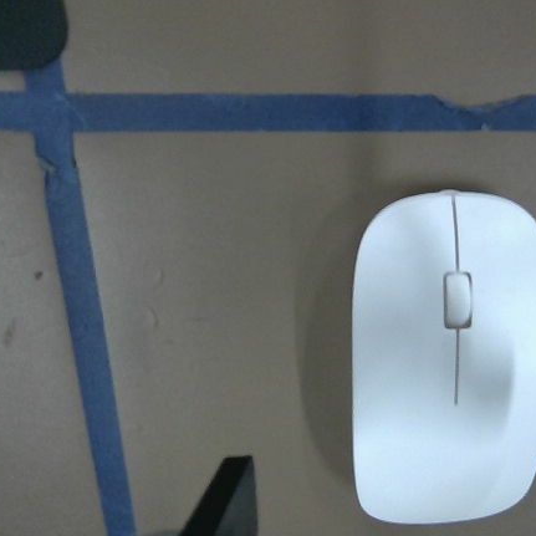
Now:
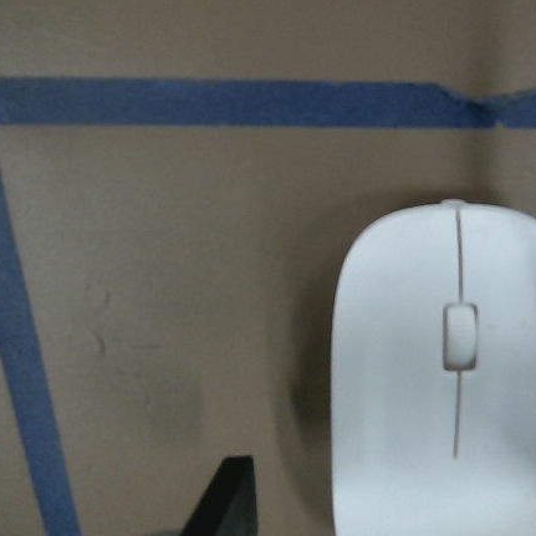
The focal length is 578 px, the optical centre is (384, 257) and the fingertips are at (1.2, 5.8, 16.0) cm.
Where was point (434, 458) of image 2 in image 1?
[438, 408]
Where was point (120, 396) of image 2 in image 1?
[169, 362]
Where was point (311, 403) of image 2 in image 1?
[332, 369]
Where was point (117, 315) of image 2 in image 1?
[170, 291]
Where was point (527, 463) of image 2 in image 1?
[515, 415]
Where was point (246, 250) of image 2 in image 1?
[279, 235]
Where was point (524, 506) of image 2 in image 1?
[514, 456]
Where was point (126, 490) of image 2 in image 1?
[172, 450]
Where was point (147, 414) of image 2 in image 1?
[192, 378]
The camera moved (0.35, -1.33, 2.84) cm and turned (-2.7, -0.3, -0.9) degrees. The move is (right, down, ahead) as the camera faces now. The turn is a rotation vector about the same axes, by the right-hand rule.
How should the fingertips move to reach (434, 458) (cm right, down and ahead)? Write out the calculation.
Same point in image 1: (438, 408)
Lens distortion: small
Corrected for the turn = (438, 408) rotated by (2.7, 0.3, 0.9) degrees = (438, 380)
Parallax in y = 380 - 458 = -78 px
Pixels from centre = 380 - 257 = 123 px
Depth = (focal length * move down - pixels from centre * move ahead) / parallax = (578 * (-1.33) - 123 * 2.84) / (-78) = (-768.74 - 349.32) / (-78) = -1118.06 / (-78) = 14.3 cm
Right of the camera = (x - centre x) * depth / focal length = (434 - 384) * 14.3 / 578 = 1.2 cm
Down from the camera = (y - centre y) * depth / focal length = (458 - 257) * 14.3 / 578 = 5.0 cm
Offset = (right, down, depth) - fingertips = (1.2, 5.0, 14.3) - (1.2, 5.8, 16.0) = (0.0, -0.8, -1.7) cm
Between the fingers? yes
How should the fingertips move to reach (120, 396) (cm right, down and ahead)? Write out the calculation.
Same point in image 1: (169, 362)
Lens distortion: small
Corrected for the turn = (169, 362) rotated by (2.7, 0.3, 0.9) degrees = (173, 331)
Parallax in y = 331 - 396 = -65 px
Pixels from centre = 331 - 257 = 74 px
Depth = (focal length * move down - pixels from centre * move ahead) / parallax = (578 * (-1.33) - 74 * 2.84) / (-65) = (-768.74 - 210.16) / (-65) = -978.9 / (-65) = 15.1 cm
Right of the camera = (x - centre x) * depth / focal length = (120 - 384) * 15.1 / 578 = -6.9 cm
Down from the camera = (y - centre y) * depth / focal length = (396 - 257) * 15.1 / 578 = 3.6 cm
Offset = (right, down, depth) - fingertips = (-6.9, 3.6, 15.1) - (1.2, 5.8, 16.0) = (-8.1, -2.2, -0.9) cm
Between the fingers? no
